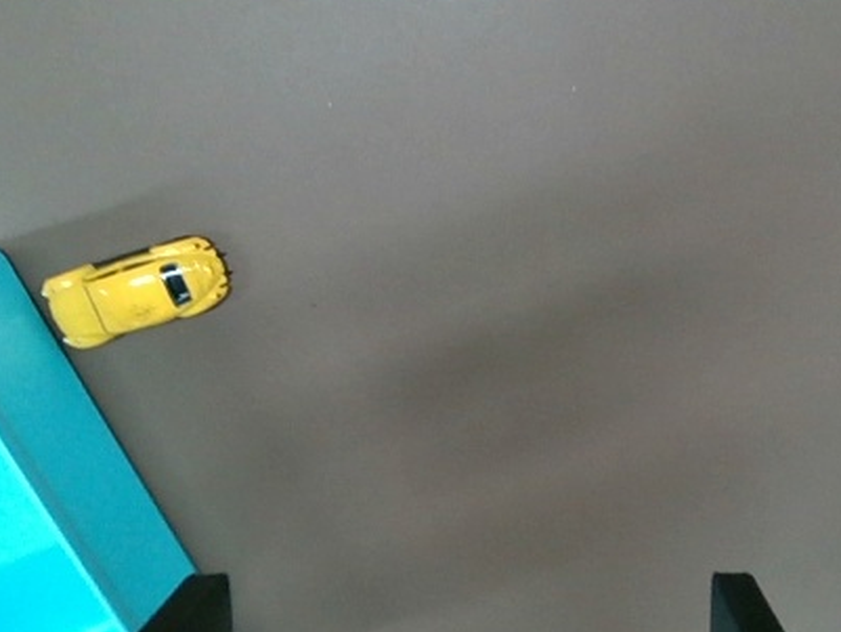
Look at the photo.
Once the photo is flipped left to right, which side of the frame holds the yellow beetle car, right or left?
Right.
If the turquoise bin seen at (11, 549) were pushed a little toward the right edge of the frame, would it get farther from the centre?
No.
